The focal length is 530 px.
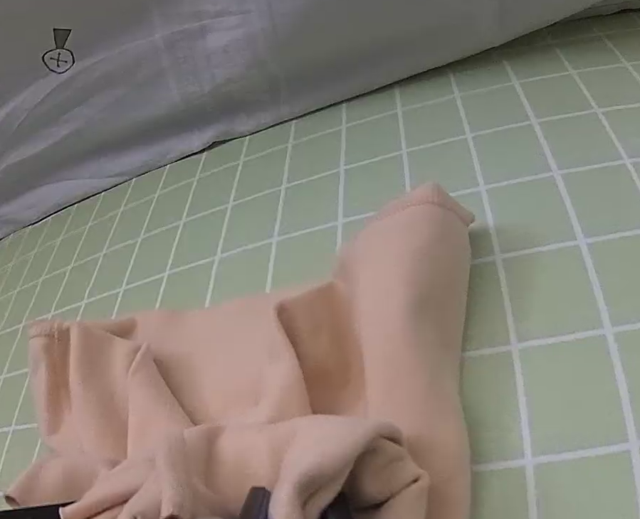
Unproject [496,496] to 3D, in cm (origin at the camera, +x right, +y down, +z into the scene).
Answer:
(6.0, 7.7, 15.7)

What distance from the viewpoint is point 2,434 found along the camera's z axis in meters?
0.29

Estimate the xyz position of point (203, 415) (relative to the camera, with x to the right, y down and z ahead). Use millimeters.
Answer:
(-51, 67, 219)

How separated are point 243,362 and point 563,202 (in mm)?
164

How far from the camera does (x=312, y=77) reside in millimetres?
345

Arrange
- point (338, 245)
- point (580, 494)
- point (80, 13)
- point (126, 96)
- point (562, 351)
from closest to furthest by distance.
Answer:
1. point (580, 494)
2. point (562, 351)
3. point (338, 245)
4. point (80, 13)
5. point (126, 96)

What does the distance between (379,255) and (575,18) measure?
27.8 cm

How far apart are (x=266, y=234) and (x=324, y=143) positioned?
0.08m

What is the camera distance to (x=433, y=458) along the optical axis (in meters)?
0.14

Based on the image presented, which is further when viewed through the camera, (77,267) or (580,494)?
(77,267)

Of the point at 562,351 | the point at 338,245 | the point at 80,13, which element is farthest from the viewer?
the point at 80,13

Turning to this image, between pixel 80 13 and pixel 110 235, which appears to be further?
pixel 110 235

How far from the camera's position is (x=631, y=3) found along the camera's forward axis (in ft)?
0.96

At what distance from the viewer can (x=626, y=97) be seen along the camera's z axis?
25.9cm

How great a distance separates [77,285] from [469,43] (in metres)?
0.32

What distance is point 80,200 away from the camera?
0.46 metres

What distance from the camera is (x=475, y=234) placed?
238 mm

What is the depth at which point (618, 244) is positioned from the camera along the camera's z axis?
202mm

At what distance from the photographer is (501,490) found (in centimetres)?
15.8

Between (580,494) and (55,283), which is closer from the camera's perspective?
(580,494)

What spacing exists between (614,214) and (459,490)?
0.481ft

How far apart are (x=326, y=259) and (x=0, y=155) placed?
13.98 inches

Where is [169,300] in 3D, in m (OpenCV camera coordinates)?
(-0.087, 0.022, 0.299)
